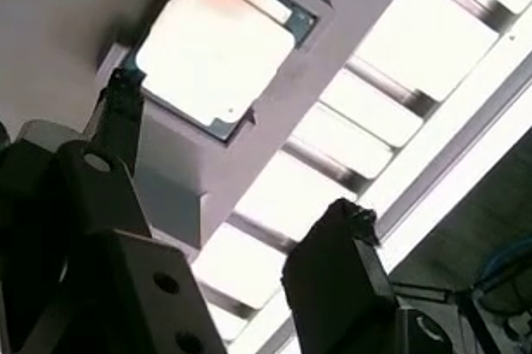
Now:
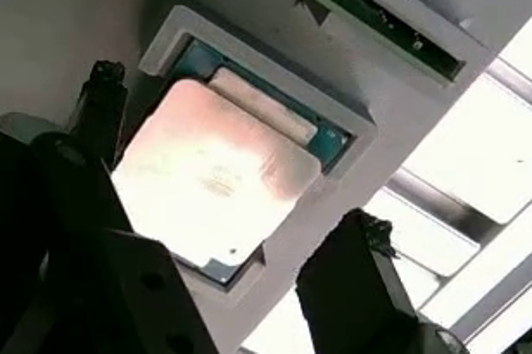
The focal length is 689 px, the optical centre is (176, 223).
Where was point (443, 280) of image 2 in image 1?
[395, 151]
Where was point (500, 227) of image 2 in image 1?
[438, 104]
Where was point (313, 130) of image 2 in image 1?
[288, 13]
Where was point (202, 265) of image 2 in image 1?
[208, 124]
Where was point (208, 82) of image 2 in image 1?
out of view
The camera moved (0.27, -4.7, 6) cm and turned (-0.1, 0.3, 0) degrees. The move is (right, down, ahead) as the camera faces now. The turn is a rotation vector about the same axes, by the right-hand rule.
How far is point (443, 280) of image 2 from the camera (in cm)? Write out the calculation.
Match in image 1: (395, 151)
Lens distortion: small
Without the rotation = (395, 151) rotated by (0.1, -0.3, 0) degrees = (391, 150)
Shift in y = 150 - 280 = -130 px
Pixels from centre = 150 - 223 = -73 px
Depth = (focal length * move down - pixels from centre * move ahead) / shift = (689 * (-4.7) - (-73) * 6) / (-130) = (-3238.3 - (-438)) / (-130) = -2800.3 / (-130) = 21.5 cm
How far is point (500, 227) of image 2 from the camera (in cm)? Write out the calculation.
Match in image 1: (438, 104)
Lens distortion: small
Without the rotation = (438, 104) rotated by (0.1, -0.3, 0) degrees = (434, 103)
Shift in y = 103 - 227 = -124 px
Pixels from centre = 103 - 223 = -120 px
Depth = (focal length * move down - pixels from centre * move ahead) / shift = (689 * (-4.7) - (-120) * 6) / (-124) = (-3238.3 - (-720)) / (-124) = -2518.3 / (-124) = 20.3 cm
